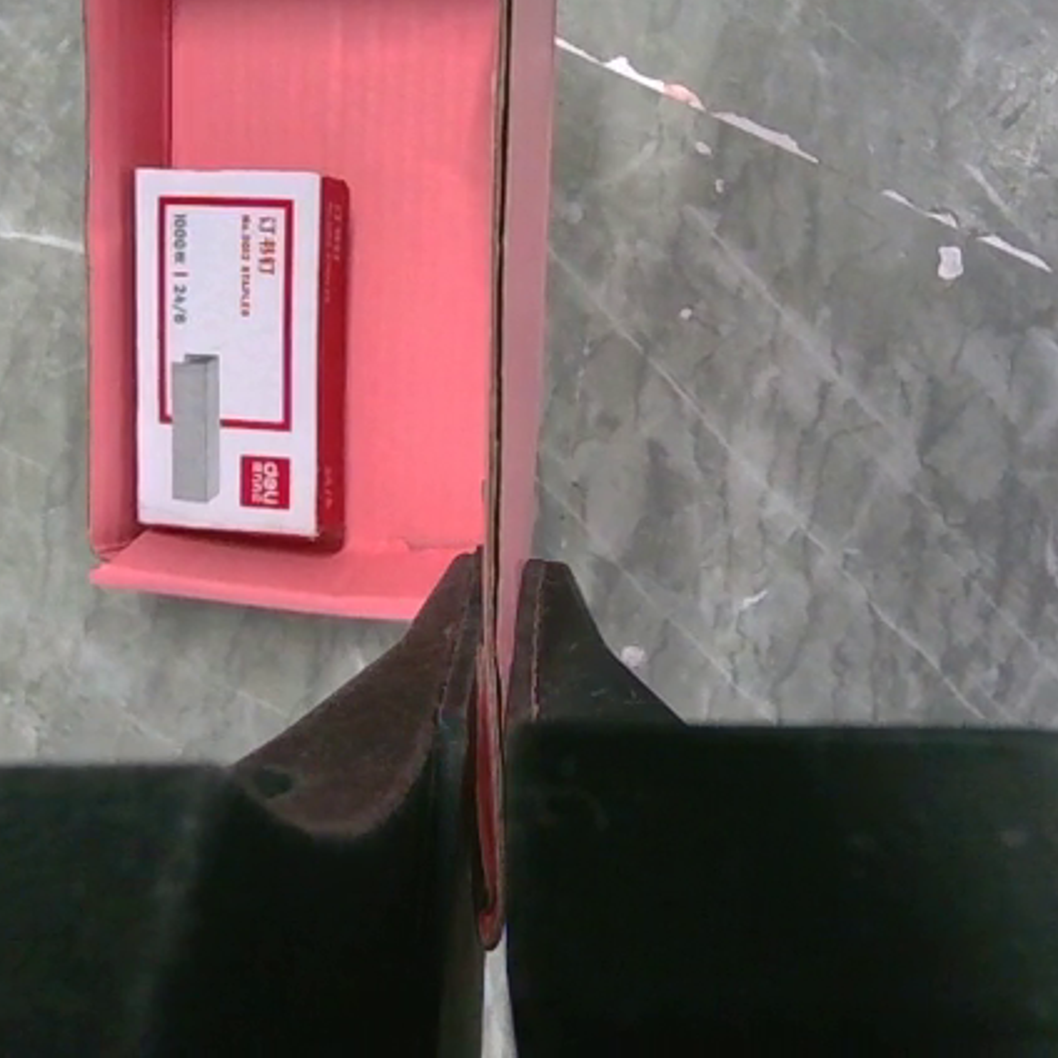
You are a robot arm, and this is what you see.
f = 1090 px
Can you tell how far the box seen at (240, 233) is from the camera (mm)?
202

Please tell me how long the box seen at (240, 233) is. I need it in mm.
68

What would you say the width of the box seen at (240, 233) is (mm)?
39

